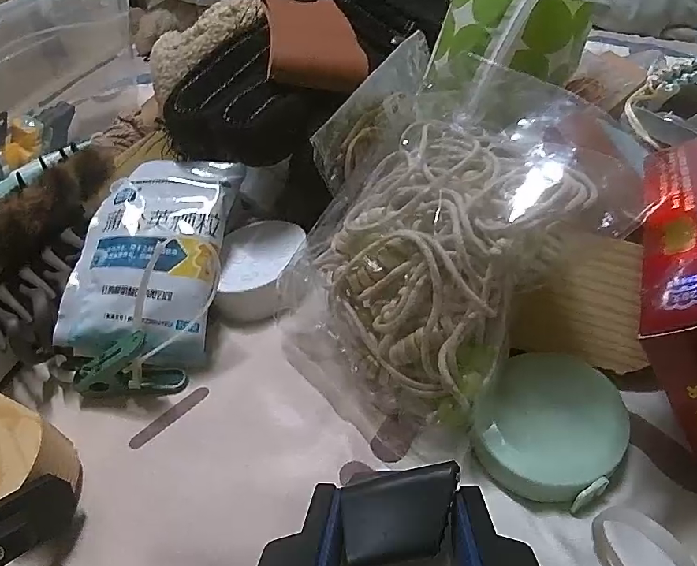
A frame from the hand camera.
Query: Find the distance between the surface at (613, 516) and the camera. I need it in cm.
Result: 11.0
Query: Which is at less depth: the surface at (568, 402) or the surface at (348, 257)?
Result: surface at (568, 402)
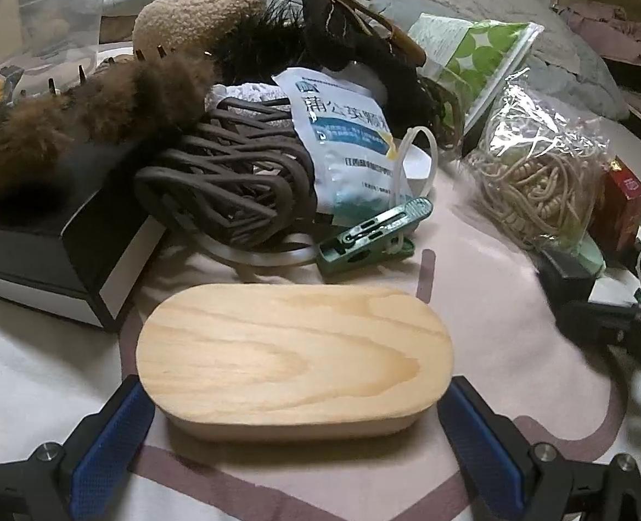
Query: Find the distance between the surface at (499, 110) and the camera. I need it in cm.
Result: 18.2
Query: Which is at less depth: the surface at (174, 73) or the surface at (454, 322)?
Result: surface at (174, 73)
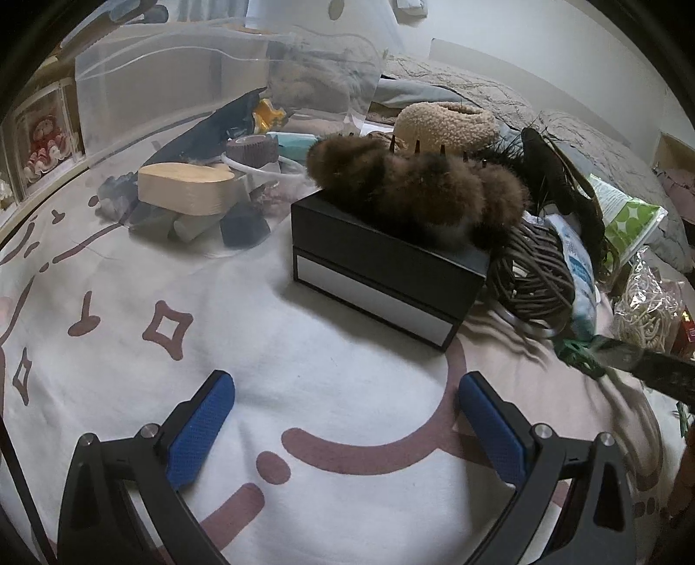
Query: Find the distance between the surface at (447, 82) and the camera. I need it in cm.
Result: 55.9
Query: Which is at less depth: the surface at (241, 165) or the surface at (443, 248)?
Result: surface at (443, 248)
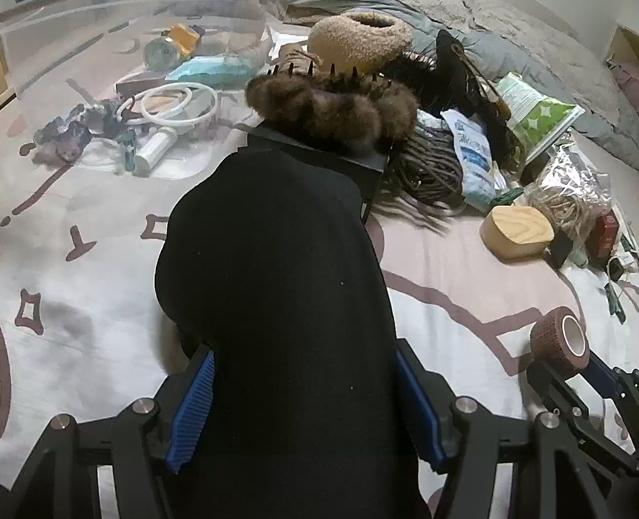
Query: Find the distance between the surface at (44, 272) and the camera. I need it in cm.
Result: 13.3
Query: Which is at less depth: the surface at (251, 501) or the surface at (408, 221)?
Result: surface at (251, 501)
